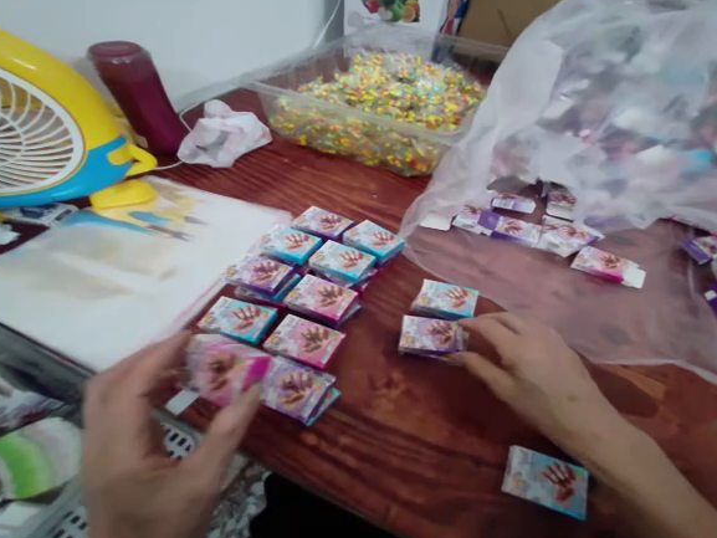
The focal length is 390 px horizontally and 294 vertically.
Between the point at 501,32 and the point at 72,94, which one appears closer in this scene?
the point at 72,94

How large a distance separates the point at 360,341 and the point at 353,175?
0.333m

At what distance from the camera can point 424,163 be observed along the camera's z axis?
0.536 m

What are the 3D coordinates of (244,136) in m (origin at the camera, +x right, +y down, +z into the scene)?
(-0.156, -0.245, 0.528)

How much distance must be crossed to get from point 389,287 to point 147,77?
1.518 feet

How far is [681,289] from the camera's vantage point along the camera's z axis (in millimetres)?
457

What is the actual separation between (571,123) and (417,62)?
1.166 feet

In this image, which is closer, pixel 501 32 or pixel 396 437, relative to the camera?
pixel 396 437

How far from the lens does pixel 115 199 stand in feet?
1.688

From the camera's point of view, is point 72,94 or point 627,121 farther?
point 627,121

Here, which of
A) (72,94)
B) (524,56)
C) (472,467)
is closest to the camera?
(472,467)

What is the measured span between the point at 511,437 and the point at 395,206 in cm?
36.9

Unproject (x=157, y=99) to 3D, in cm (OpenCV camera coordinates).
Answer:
(-26.6, -30.3, 51.2)

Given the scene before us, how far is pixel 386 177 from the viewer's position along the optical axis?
0.575 metres

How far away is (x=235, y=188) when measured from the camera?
554 mm

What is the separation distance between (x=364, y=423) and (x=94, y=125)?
47.7cm

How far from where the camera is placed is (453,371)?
0.391m

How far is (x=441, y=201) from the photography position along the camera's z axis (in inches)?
16.37

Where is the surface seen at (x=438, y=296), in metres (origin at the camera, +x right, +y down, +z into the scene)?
(0.084, 0.035, 0.402)

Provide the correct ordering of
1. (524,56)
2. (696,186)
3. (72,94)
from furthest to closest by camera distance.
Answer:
(696,186) > (524,56) > (72,94)

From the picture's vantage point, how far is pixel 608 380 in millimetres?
388

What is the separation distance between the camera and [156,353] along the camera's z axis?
229 millimetres

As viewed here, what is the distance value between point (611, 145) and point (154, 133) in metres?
0.655
